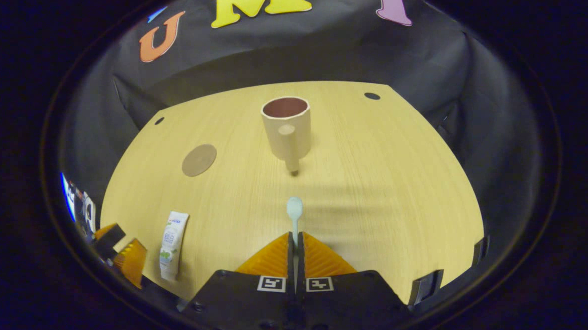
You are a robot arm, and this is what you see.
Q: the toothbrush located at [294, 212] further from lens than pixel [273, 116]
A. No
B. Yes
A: A
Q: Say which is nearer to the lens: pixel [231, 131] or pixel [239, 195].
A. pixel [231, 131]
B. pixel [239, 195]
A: B
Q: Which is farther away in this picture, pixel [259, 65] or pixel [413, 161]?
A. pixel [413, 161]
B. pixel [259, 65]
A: B
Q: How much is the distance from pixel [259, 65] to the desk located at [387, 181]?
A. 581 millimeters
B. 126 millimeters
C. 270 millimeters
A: A
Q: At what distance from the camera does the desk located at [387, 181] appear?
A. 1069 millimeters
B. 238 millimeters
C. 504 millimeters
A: B
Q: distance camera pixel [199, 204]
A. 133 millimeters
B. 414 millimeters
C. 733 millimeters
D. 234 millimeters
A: D
